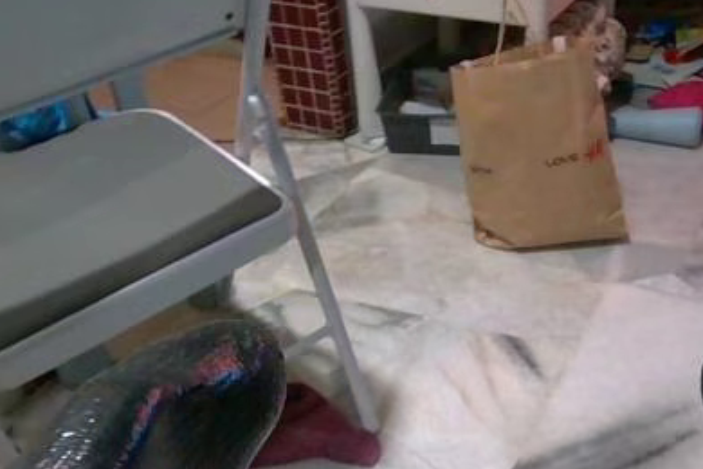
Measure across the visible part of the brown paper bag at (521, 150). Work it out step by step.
Real size ≈ 24.4 cm
Edge pixels: (462, 162), (605, 135)
Size in the image = √((605 − 462)² + (162 − 135)²) = 146 px
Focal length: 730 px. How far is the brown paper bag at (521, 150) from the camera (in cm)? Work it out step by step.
Distance = focal length × real size ÷ size in the image = 730 × 24.4 ÷ 146 = 122.0 cm
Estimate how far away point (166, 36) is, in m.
0.642
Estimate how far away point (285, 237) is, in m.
0.810
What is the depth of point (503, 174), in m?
1.233
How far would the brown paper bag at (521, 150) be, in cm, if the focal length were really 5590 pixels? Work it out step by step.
Distance = focal length × real size ÷ size in the image = 5590 × 24.4 ÷ 146 = 934.2 cm
